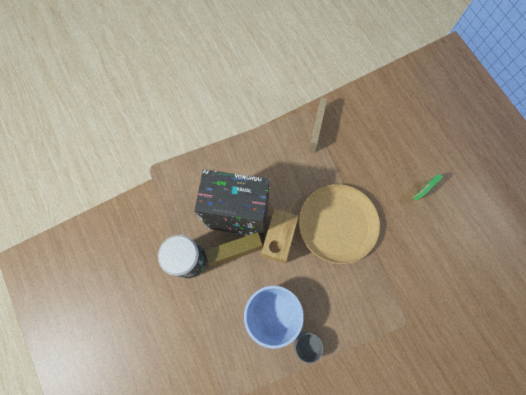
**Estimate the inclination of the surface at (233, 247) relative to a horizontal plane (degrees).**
0

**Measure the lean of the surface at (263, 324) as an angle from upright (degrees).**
90

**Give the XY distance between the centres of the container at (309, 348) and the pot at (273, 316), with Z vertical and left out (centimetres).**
9

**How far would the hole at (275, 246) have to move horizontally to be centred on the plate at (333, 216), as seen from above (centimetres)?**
15

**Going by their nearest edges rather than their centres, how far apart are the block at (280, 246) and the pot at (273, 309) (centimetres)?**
5

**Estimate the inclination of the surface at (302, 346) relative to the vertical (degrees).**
90

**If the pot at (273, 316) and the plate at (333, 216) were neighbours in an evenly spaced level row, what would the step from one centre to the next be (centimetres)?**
23

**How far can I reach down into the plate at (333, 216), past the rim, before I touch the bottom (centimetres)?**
2

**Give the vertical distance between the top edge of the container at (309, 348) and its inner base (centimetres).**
4

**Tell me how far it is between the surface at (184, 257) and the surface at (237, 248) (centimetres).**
10

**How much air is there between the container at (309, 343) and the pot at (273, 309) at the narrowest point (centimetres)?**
1

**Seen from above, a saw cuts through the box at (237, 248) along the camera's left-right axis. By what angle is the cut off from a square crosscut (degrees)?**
72

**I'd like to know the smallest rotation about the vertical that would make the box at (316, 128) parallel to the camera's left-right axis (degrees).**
76

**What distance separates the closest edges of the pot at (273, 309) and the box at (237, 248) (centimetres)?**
8

